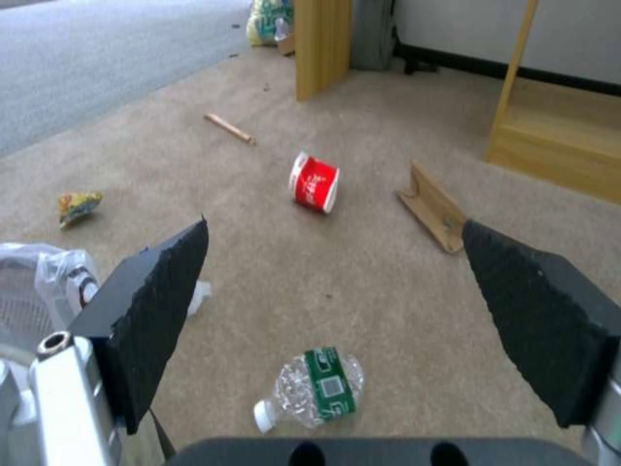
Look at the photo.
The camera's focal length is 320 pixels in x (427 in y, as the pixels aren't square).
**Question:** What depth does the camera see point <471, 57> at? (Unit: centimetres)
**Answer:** about 138.4 centimetres

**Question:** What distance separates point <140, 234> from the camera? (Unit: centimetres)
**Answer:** about 73.1 centimetres

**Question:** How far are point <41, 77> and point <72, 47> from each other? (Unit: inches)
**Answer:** about 16.6 inches

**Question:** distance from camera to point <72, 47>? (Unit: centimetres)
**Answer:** about 176.2 centimetres

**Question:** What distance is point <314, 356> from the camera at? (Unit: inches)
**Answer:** about 18.8 inches

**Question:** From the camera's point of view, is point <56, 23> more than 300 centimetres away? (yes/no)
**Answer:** no

